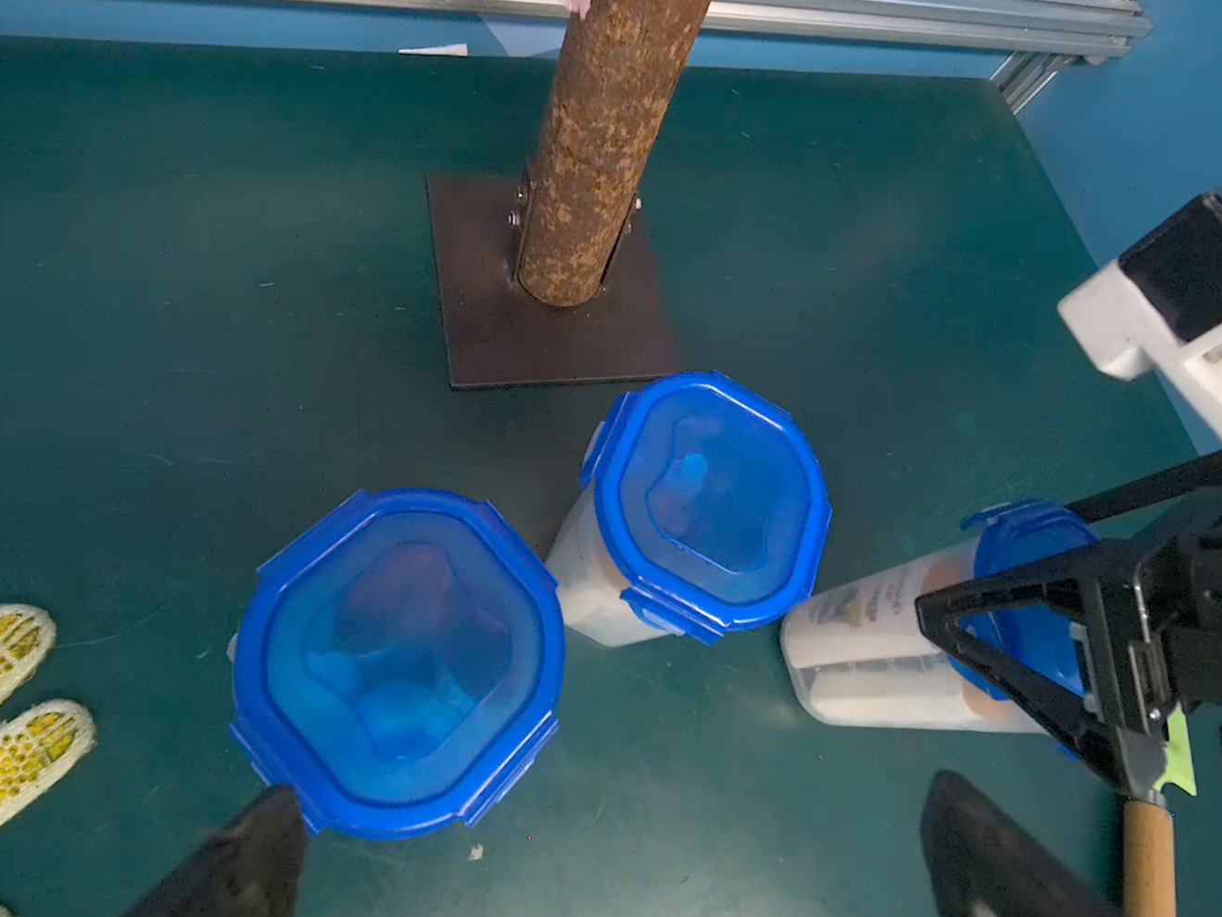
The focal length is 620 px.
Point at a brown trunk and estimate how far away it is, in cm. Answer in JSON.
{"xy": [624, 55], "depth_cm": 23.7}
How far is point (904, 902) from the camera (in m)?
0.326
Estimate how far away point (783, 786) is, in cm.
32.8
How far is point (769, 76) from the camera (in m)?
0.514
